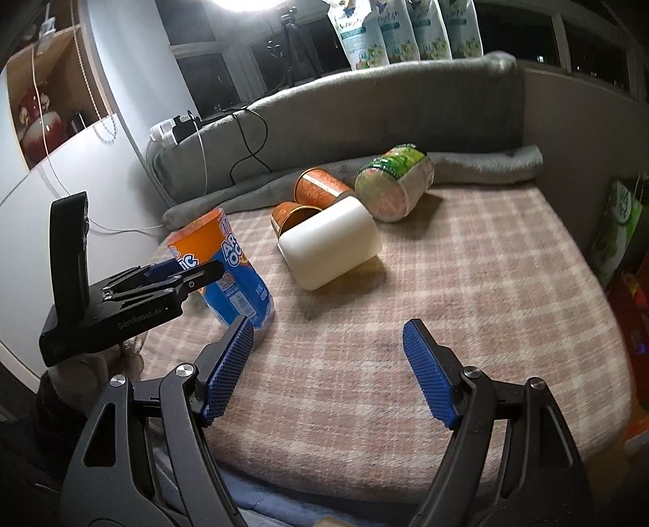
Along the viewing direction, how far away is the white cup? (Unit: centimeters)
24.1 centimetres.
Tell me the width of the white cup in the real world. (Unit: centimeters)
6.8 centimetres.
Need to know how long the white cup is before moving on. (Unit: centimeters)
9.6 centimetres.
